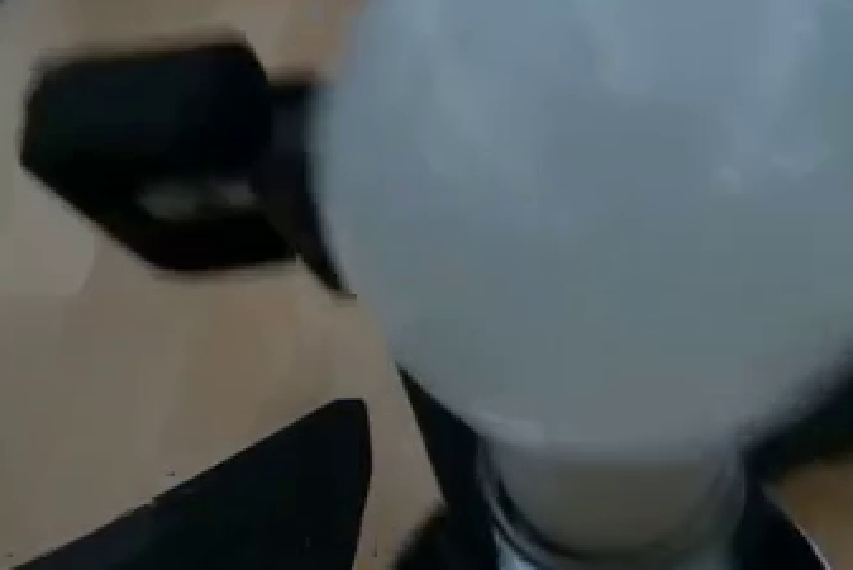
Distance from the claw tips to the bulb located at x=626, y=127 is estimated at 0.053 m.
